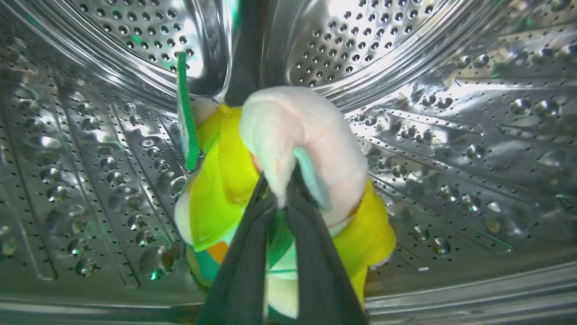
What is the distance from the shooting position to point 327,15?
0.854 ft

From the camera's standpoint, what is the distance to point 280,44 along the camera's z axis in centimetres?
27.5

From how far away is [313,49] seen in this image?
11.01 inches

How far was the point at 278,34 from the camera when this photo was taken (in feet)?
0.871

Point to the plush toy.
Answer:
(311, 136)

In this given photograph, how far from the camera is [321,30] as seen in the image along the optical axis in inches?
10.59

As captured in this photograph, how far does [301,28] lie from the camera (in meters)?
0.268
